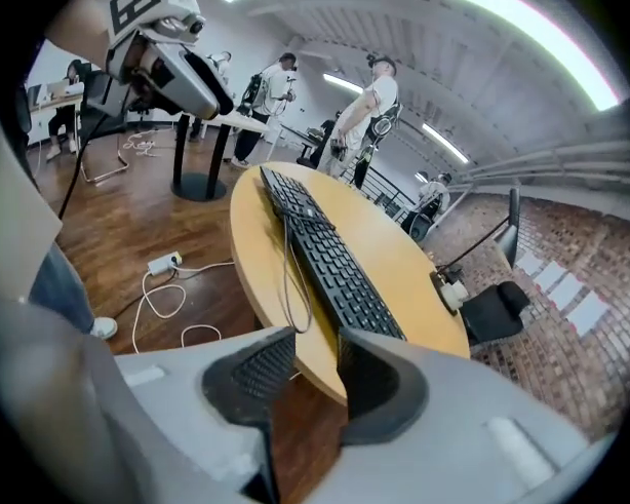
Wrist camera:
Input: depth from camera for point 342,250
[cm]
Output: Looking through the camera, point 342,250 is about 27.9cm away.
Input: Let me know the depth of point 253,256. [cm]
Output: The photo places point 253,256 at a depth of 19.7cm.
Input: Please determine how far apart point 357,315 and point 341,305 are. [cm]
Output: As the crow flies, point 357,315 to point 341,305 is 2.7cm.
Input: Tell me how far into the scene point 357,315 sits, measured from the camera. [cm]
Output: Point 357,315 has a depth from the camera of 18.6cm.
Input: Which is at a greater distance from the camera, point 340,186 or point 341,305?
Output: Comparing point 341,305 and point 340,186, the more distant object is point 340,186.
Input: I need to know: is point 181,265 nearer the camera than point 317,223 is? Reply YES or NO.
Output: NO
